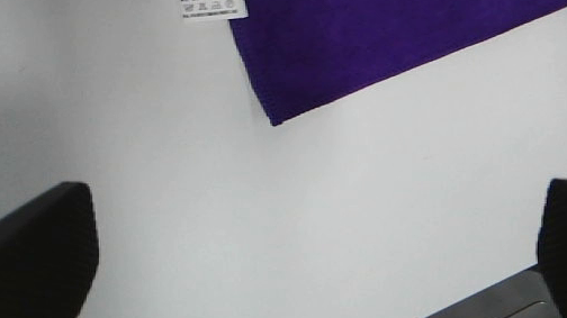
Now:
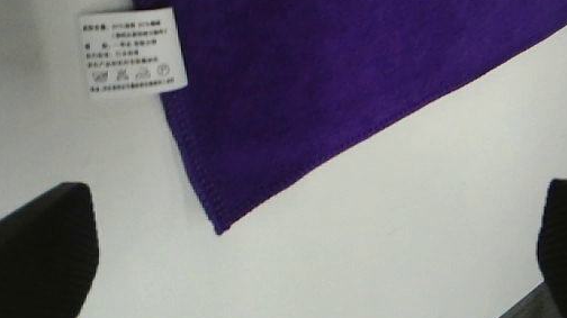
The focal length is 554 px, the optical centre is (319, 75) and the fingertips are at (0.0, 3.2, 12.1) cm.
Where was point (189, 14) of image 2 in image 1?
out of view
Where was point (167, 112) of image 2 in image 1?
[233, 34]
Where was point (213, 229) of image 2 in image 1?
[269, 122]
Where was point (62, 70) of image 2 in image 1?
[164, 2]
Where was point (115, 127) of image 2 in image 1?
[199, 43]
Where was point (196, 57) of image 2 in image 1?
out of view
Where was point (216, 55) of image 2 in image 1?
out of view
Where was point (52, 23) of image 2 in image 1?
out of view
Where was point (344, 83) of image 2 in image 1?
[373, 28]
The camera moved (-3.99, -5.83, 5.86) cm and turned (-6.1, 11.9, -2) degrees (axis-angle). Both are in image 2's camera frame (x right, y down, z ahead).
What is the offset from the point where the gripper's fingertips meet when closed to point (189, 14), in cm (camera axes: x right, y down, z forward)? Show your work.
Same point in image 1: out of view, so can't triangulate
Depth ≈ 17.9 cm
Right of the camera = (x − centre x) × depth / focal length = (189 − 319) × 17.9 / 554 = -4.2 cm
Down from the camera = (y − centre y) × depth / focal length = (14 − 75) × 17.9 / 554 = -2.0 cm
From the fingertips = (right, down, depth) − fingertips = (-4.2, -2.0, 17.9) − (0.0, 3.2, 12.1) = (-4.2, -5.2, 5.8) cm
Would the fingertips close on that exact spot? no
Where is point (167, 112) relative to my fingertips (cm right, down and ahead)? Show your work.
Same point in image 1: (233, 34)
Lens distortion: small
Corrected for the turn = (233, 34) rotated by (6.1, -11.9, 2) degrees = (110, -36)
Disparity in y = -36 − 112 = -148 px
Pixels from centre = -36 − 75 = -111 px
Depth = (focal length × move down − pixels from centre × move ahead) / disparity = (554 × (-5.83) − (-111) × 5.86) / (-148) = (-3229.82 − (-650.46)) / (-148) = -2579.36 / (-148) = 17.4 cm
Right of the camera = (x − centre x) × depth / focal length = (167 − 319) × 17.4 / 554 = -4.8 cm
Down from the camera = (y − centre y) × depth / focal length = (112 − 75) × 17.4 / 554 = 1.2 cm
From the fingertips = (right, down, depth) − fingertips = (-4.8, 1.2, 17.4) − (0.0, 3.2, 12.1) = (-4.8, -2.0, 5.3) cm
Would the fingertips close on that exact spot? no
